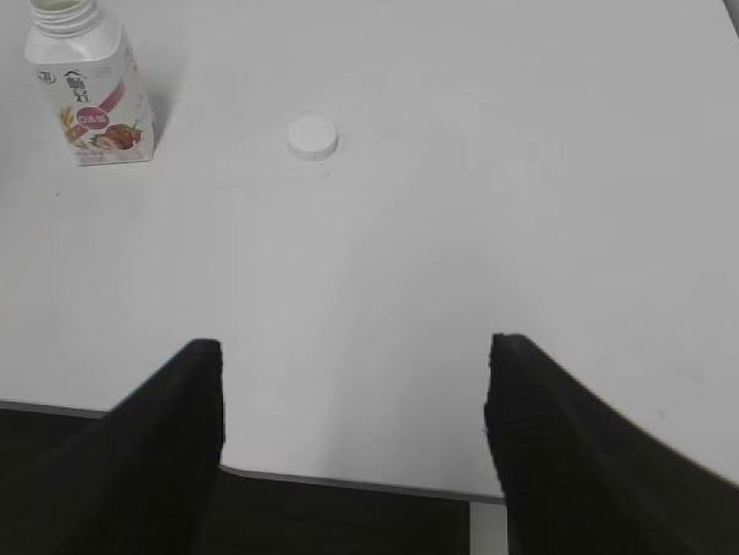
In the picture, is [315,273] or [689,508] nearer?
[689,508]

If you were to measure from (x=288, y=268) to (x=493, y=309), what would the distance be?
0.454 feet

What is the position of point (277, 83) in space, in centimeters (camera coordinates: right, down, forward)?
(-7.7, -16.2, 49.5)

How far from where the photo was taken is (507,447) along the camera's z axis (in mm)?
110

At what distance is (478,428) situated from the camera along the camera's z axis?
0.351 metres

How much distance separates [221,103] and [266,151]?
0.066 meters

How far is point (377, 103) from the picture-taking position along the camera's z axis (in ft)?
1.602

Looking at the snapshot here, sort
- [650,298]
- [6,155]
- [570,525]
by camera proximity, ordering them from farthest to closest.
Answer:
[6,155]
[650,298]
[570,525]

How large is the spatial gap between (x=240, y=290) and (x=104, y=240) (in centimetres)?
10.4

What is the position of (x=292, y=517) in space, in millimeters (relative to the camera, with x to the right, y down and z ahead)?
(-121, 376, 957)

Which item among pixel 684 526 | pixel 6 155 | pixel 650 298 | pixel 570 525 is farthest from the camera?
pixel 6 155

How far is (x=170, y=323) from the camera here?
14.90 inches

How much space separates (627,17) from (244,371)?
1.564ft

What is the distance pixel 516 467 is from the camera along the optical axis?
0.106 metres

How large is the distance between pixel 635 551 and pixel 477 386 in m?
0.304

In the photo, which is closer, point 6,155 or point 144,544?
point 144,544

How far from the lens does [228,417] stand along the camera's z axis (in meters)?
0.349

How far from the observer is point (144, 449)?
0.081m

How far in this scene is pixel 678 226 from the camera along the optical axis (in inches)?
17.03

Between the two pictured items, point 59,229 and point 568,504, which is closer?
point 568,504

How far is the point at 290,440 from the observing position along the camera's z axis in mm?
344

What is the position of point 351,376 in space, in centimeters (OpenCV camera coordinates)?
(-1.1, 6.0, 36.5)

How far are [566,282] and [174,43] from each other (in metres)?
0.383
